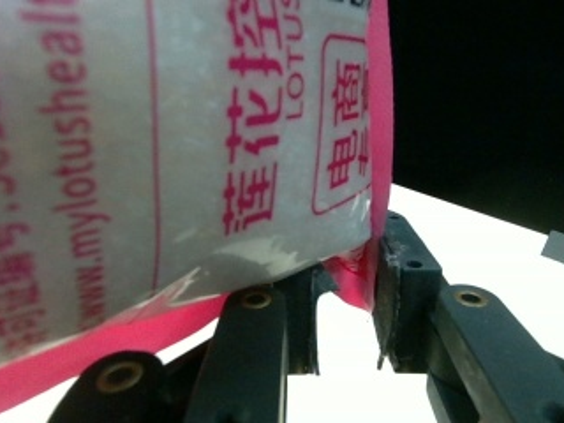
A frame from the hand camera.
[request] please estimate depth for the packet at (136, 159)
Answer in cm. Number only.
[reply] 5.2
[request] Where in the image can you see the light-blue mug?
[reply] light-blue mug not found
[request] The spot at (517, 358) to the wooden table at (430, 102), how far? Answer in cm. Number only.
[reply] not in frame
